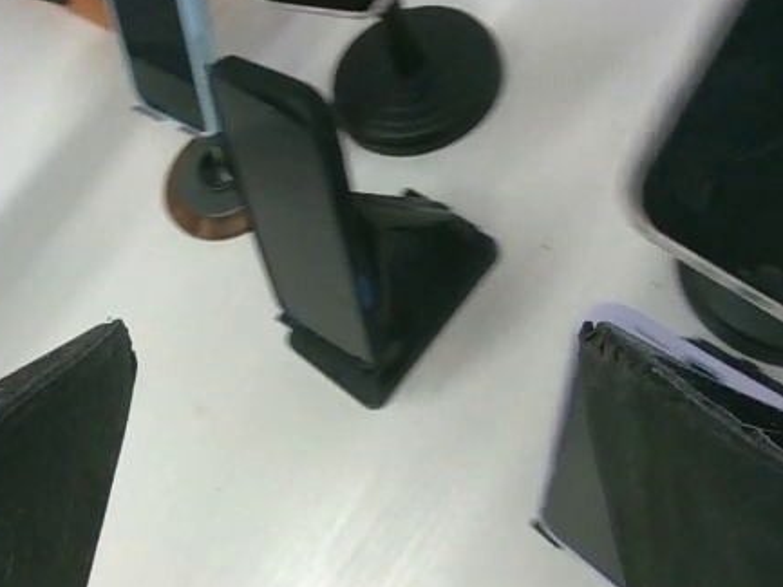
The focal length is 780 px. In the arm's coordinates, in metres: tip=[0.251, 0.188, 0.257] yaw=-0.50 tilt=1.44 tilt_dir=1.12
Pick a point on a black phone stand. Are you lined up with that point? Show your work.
Black phone stand: at (420, 67)
Where the gripper would land, going straight down: (521, 556)
Gap right in the picture ≈ -0.030 m
Gap up in the picture ≈ 0.283 m
Picture right, in the arm's axes = (cos(yaw), sin(yaw)) = (cos(-0.50), sin(-0.50)) = (0.878, -0.479)
Picture up, in the arm's axes = (-sin(yaw), cos(yaw)) = (0.479, 0.878)
Move = gap right × picture right + gap up × picture up = -0.030 × (0.878, -0.479) + 0.283 × (0.479, 0.878) = (0.109, 0.263) m
Target = tip + move = (0.251, 0.188) + (0.109, 0.263) = (0.360, 0.451) m
Length of the move = √(0.109² + 0.263²) = 0.285 m
Lined up (within 0.02 m)? 0.285 ≥ 0.02, so no
